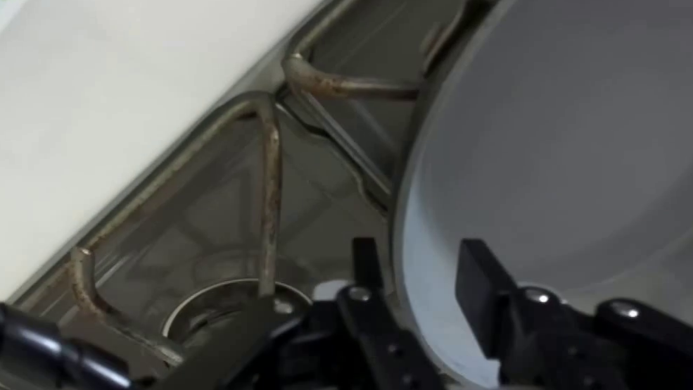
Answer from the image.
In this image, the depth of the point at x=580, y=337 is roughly 0.103 meters.
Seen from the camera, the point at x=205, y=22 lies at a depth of 0.188 meters.
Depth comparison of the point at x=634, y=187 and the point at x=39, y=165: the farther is the point at x=634, y=187.
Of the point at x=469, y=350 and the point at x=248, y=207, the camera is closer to the point at x=469, y=350.
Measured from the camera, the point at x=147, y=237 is 0.227 meters away.
